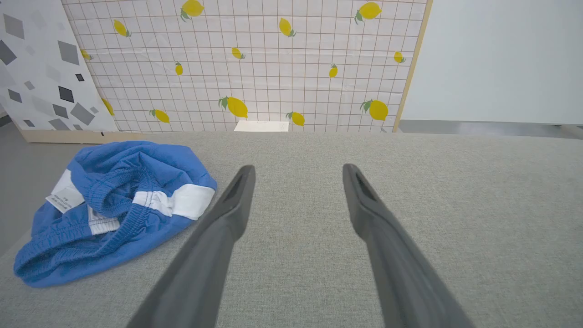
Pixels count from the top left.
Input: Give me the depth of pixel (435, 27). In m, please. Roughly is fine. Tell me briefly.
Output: It's about 0.87 metres away.
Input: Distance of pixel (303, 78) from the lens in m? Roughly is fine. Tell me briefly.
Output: About 0.85 metres from the camera.
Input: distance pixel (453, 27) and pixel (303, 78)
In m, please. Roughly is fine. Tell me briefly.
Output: Looks like 0.65 metres.
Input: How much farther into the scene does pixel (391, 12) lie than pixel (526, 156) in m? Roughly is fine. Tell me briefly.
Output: 0.35 metres farther.
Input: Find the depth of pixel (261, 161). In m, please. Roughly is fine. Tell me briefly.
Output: It's 0.35 metres away.
